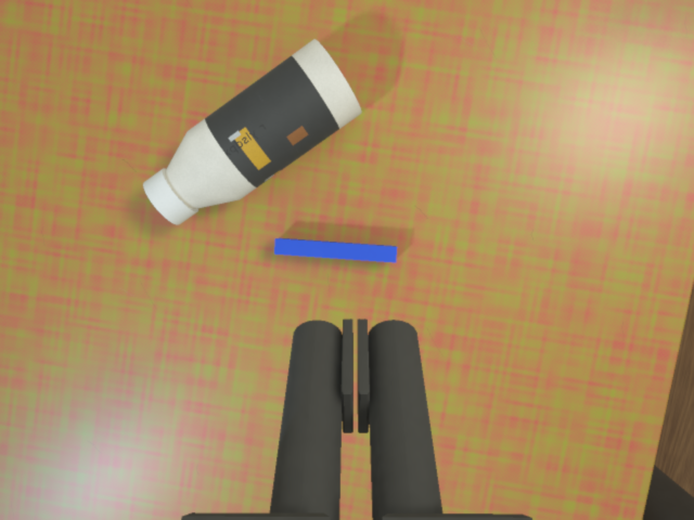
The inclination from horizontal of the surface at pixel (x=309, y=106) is 24°.
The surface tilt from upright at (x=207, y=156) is 89°.
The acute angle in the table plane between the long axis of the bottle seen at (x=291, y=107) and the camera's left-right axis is 35°.
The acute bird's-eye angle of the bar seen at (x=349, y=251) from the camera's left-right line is 4°.
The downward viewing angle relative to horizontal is 85°.
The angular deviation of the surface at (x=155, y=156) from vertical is 90°.
